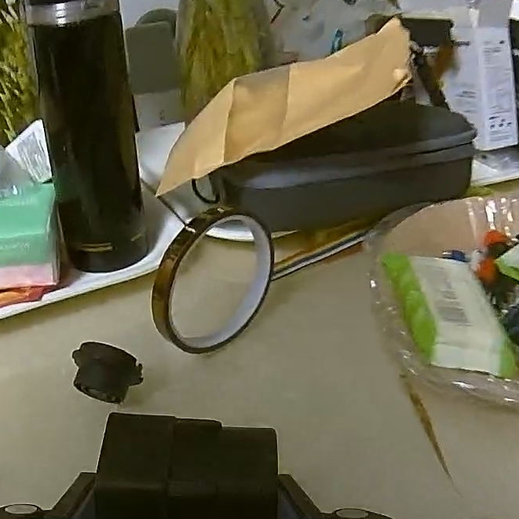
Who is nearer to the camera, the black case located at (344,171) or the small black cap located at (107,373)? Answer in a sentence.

Comparing how far the black case located at (344,171) and the small black cap located at (107,373) are from the camera, the nearer is the small black cap.

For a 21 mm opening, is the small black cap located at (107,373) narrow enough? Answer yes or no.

no

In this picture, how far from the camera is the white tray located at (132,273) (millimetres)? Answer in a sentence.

The white tray located at (132,273) appears at a camera distance of 401 mm.

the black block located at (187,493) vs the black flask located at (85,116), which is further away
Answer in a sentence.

Between the black block located at (187,493) and the black flask located at (85,116), the greater distance from the camera belongs to the black flask.

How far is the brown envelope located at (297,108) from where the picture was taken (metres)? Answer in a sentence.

From the viewpoint of this photo, the brown envelope located at (297,108) is 0.38 m away.

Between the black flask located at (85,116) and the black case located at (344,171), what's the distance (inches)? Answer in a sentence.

The distance from the black flask located at (85,116) to the black case located at (344,171) is 7 in.

